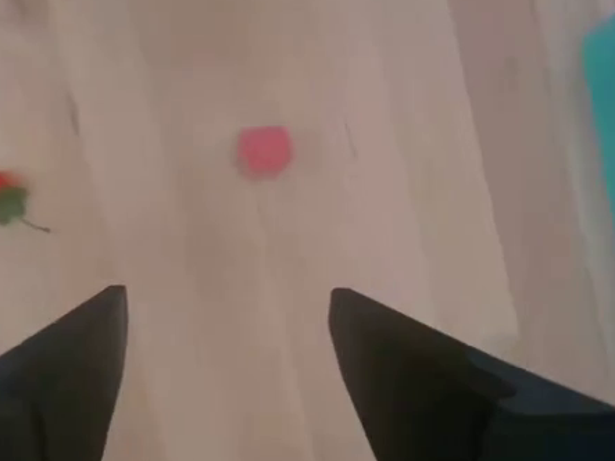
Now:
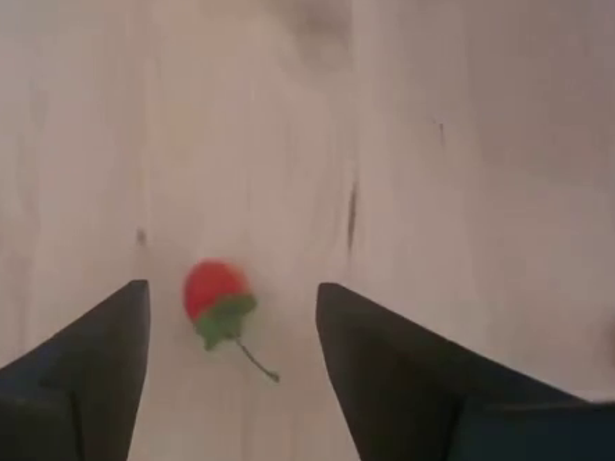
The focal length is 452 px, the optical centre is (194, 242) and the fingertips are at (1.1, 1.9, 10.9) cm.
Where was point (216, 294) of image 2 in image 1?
out of view
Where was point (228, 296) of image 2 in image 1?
[4, 189]
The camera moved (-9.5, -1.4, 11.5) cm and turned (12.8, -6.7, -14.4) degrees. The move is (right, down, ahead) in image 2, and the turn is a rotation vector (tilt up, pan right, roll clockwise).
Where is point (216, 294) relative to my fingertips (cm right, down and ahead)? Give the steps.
In image 1: out of view, so can't triangulate
Estimated depth: about 17.0 cm
Right of the camera = (x - centre x) * depth / focal length = (216 - 194) * 17.0 / 452 = 0.8 cm
Down from the camera = (y - centre y) * depth / focal length = (294 - 242) * 17.0 / 452 = 2.0 cm
Offset = (right, down, depth) - fingertips = (0.8, 2.0, 17.0) - (1.1, 1.9, 10.9) = (-0.3, 0.1, 6.1) cm
Between the fingers? no
